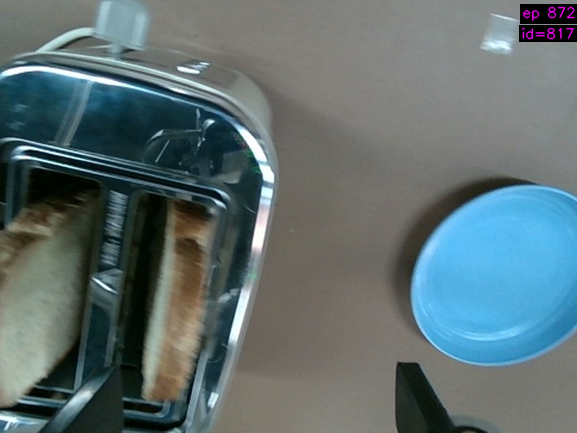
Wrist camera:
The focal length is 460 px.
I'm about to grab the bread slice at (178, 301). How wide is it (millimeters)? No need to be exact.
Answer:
28
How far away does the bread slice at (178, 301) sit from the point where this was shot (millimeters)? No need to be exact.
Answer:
221
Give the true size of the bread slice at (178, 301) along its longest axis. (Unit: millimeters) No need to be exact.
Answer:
97
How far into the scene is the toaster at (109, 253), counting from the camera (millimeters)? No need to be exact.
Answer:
236
